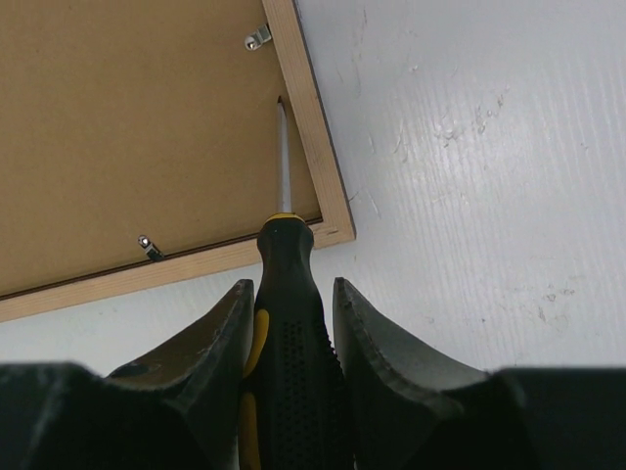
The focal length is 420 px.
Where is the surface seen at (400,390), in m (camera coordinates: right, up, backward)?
(0.012, -0.022, -0.060)

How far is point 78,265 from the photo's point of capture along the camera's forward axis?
0.903ft

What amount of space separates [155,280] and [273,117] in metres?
0.126

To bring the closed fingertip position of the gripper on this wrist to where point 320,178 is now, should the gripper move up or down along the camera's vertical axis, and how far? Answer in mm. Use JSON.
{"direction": "up", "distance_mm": 49}

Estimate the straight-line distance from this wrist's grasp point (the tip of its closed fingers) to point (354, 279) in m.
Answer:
0.120

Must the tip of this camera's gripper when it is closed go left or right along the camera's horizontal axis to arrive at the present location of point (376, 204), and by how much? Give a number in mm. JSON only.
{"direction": "right", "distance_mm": 45}

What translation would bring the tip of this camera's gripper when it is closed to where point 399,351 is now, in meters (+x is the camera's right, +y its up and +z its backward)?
(0.026, -0.007, 0.066)

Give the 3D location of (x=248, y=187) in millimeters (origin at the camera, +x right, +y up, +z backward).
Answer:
(-40, 29, -251)

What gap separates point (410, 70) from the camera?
23.0cm

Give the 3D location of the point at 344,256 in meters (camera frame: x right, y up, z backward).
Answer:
(0.019, -0.012, -0.261)

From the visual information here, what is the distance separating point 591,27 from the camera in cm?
21.7

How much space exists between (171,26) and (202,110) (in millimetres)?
48

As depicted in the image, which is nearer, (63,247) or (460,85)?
(460,85)

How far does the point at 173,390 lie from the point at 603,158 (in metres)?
0.256

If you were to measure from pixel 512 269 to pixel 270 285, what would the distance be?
6.96 inches

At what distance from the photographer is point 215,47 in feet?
0.765

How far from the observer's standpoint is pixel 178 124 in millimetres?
246

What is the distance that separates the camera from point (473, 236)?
0.250 m

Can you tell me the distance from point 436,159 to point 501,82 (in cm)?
5.1

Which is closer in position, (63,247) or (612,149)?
(612,149)

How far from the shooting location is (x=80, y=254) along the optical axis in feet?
0.895

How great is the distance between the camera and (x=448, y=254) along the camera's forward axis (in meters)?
0.254

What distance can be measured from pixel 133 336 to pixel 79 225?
0.284 ft

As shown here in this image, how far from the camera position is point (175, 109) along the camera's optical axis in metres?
0.243
